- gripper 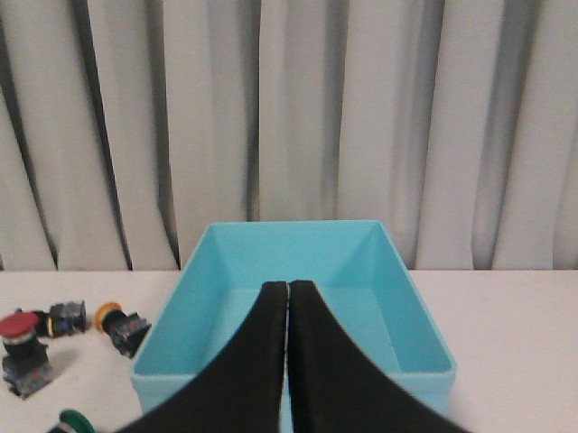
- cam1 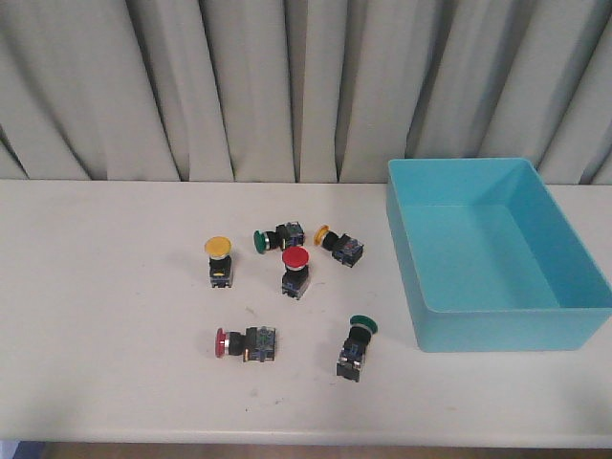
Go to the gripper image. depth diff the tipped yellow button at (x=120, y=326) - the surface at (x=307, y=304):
16.6 in
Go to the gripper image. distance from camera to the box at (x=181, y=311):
18.0 in
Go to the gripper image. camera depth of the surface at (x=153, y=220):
26.2 in
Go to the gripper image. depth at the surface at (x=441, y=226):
25.6 in
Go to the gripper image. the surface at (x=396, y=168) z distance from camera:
24.9 in
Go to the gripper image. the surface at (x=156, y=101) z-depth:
24.2 in
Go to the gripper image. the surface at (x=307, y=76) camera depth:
23.1 in
